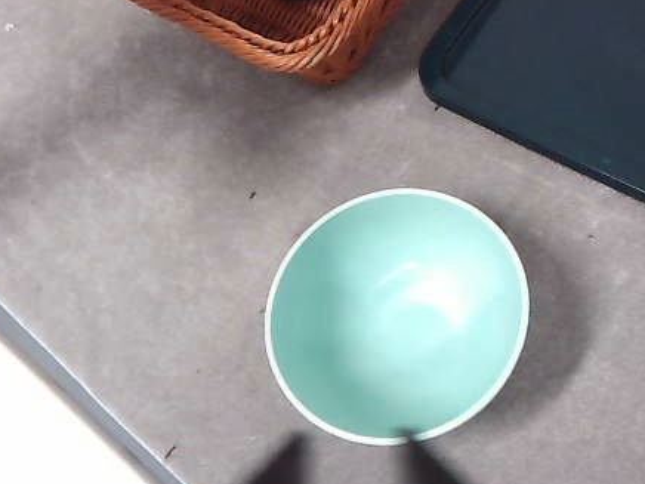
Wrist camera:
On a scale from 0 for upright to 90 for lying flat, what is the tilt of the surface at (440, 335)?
about 87°
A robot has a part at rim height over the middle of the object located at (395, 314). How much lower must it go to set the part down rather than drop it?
about 5.5 cm
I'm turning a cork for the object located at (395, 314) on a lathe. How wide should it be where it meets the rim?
about 10.7 cm
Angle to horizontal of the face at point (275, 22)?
about 1°
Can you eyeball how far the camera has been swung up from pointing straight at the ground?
about 32°
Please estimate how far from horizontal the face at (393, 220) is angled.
about 71°
